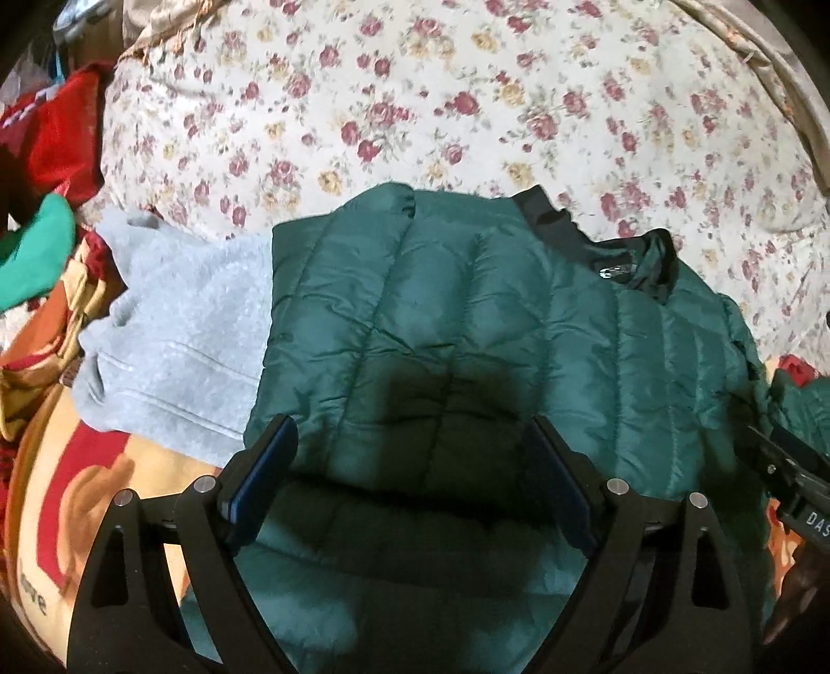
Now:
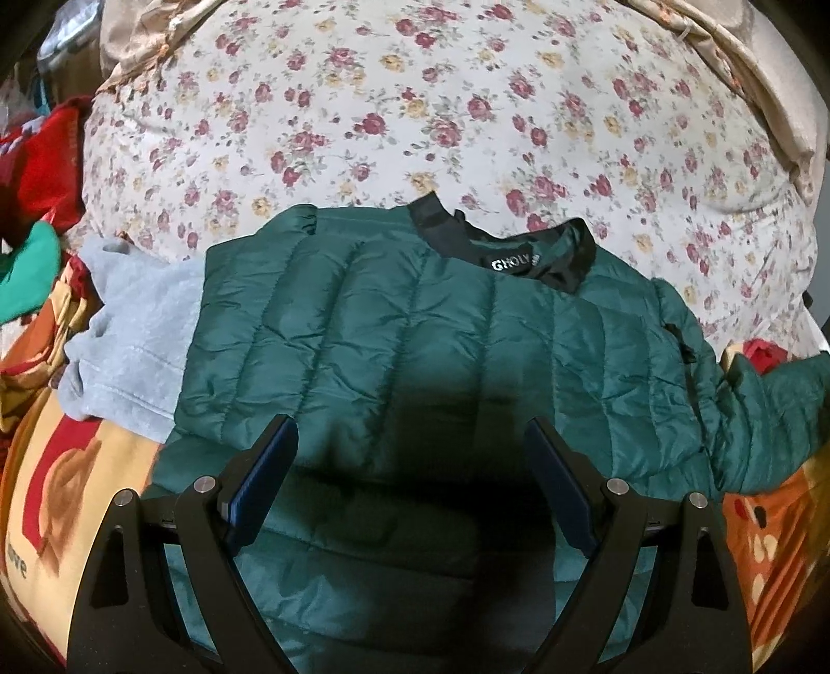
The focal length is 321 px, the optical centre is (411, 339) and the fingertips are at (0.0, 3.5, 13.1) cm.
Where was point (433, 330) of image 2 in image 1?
[573, 342]
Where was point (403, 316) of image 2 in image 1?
[540, 327]
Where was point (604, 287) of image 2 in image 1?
[688, 302]
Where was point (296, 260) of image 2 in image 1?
[409, 250]
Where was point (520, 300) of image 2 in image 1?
[637, 314]
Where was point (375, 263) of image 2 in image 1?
[505, 262]
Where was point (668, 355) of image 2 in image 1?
[738, 372]
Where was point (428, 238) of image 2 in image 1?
[543, 237]
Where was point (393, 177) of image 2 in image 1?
[489, 164]
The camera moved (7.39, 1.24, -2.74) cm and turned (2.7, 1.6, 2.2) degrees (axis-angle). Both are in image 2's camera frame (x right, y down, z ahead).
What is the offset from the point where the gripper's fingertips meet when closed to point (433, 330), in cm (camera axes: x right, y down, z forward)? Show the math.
In image 1: (573, 342)
Lens distortion: too large to triangulate
Depth ≈ 19.6 cm
Right of the camera = (x - centre x) * depth / focal length = (433 - 411) * 19.6 / 321 = 1.3 cm
Down from the camera = (y - centre y) * depth / focal length = (330 - 339) * 19.6 / 321 = -0.5 cm
Offset = (right, down, depth) - fingertips = (1.3, -0.5, 19.6) - (0.0, 3.5, 13.1) = (1.3, -4.0, 6.5) cm
Between the fingers? no
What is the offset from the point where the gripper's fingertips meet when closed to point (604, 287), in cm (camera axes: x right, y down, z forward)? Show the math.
In image 1: (688, 302)
Lens distortion: too large to triangulate
Depth ≈ 24.8 cm
Right of the camera ≈ 17.4 cm
Down from the camera ≈ -4.7 cm
Offset = (right, down, depth) - fingertips = (17.4, -4.7, 24.8) - (0.0, 3.5, 13.1) = (17.4, -8.2, 11.7) cm
Between the fingers? no
